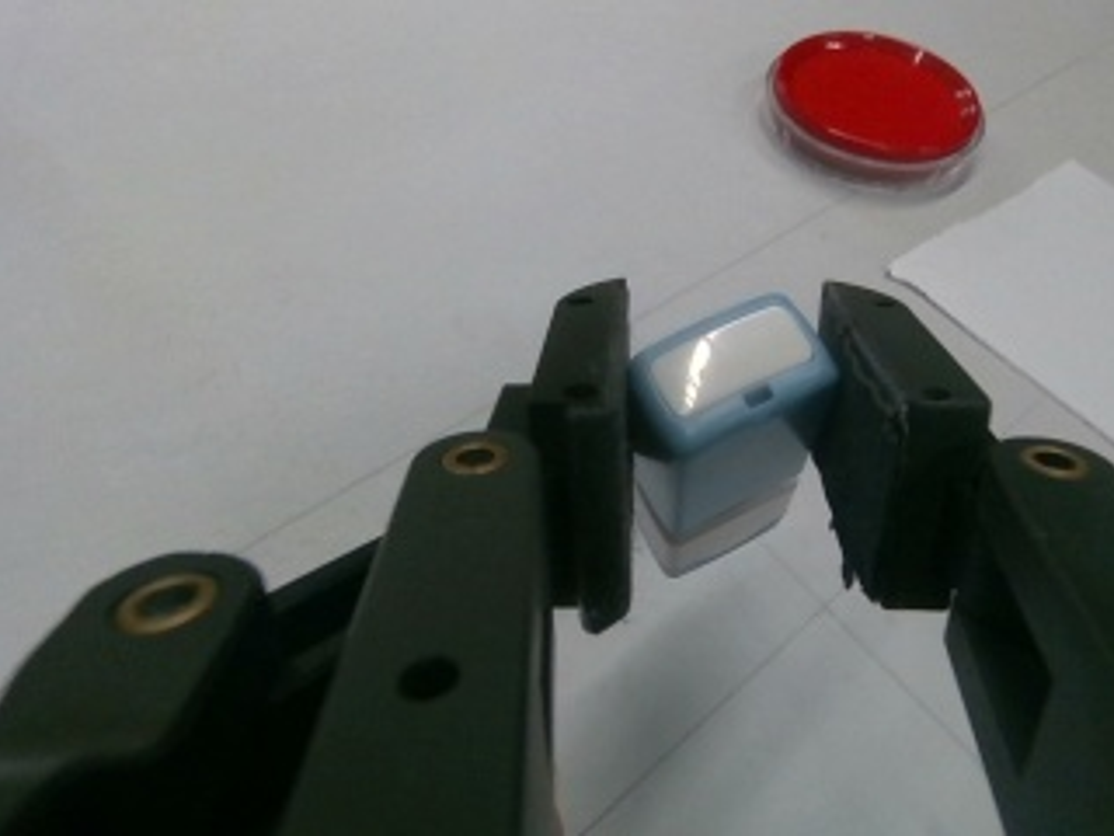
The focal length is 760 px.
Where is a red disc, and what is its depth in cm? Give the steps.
Position in the image: (879, 99)
Edges: (773, 67), (980, 127)
Size in pixels = √((980 - 773)² + (127 - 67)²) = 216 px
Physical size ≈ 7.6 cm
Distance = focal length · physical size / size in pixels = 760 · 7.6 / 216 = 26.7 cm
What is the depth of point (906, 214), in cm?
25.4
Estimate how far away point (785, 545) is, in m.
0.18
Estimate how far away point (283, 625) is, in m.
0.07
